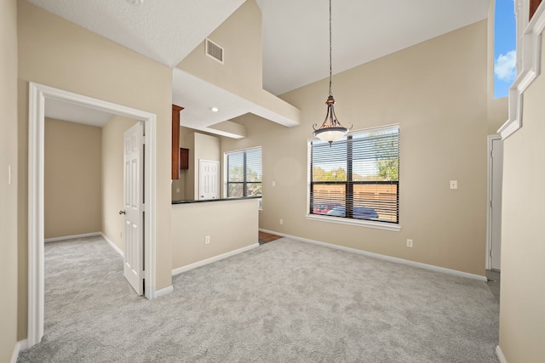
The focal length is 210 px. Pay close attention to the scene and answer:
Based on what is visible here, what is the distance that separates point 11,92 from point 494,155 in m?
5.02

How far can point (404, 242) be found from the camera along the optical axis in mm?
3424

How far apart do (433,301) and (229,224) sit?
295cm

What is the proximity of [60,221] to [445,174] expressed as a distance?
291 inches

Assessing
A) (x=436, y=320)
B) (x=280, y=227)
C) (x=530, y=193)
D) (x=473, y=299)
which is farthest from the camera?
(x=280, y=227)

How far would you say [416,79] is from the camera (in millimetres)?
3328

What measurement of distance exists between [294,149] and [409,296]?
3.30 meters

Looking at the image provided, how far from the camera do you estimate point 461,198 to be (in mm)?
2988

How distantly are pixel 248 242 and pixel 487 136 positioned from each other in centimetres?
399

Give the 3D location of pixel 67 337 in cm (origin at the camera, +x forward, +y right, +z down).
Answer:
(173, -167, 127)

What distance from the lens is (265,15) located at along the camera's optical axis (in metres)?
3.29

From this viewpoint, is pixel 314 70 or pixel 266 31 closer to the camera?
pixel 266 31

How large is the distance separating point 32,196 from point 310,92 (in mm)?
4431

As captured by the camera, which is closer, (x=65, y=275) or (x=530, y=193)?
(x=530, y=193)

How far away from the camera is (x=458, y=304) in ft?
7.37

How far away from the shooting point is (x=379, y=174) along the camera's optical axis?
3.76 m

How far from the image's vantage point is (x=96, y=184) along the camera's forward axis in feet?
16.6

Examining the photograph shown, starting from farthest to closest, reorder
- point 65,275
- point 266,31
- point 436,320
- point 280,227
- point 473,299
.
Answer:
point 280,227
point 266,31
point 65,275
point 473,299
point 436,320

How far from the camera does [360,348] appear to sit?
1.64 m

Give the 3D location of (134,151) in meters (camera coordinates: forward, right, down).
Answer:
(2.55, -1.66, -0.36)

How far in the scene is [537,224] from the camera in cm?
109

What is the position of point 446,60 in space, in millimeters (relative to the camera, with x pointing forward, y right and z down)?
(3084, 2537, -1762)

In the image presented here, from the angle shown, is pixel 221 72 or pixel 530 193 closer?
pixel 530 193
